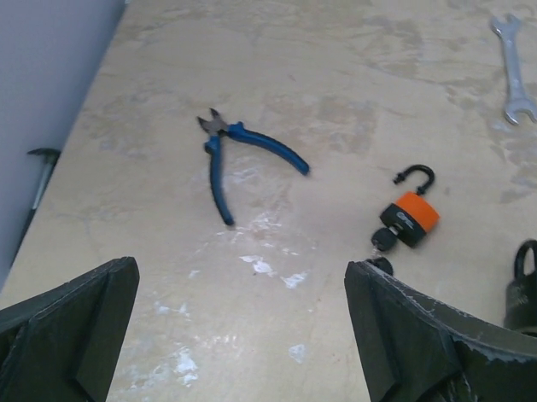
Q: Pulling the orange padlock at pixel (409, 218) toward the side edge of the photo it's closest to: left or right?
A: Right
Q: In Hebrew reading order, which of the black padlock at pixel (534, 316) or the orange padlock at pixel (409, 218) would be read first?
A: The black padlock
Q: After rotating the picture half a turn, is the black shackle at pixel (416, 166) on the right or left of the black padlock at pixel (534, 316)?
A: Right
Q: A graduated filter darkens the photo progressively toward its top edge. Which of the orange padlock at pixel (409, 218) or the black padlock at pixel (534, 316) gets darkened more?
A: The orange padlock
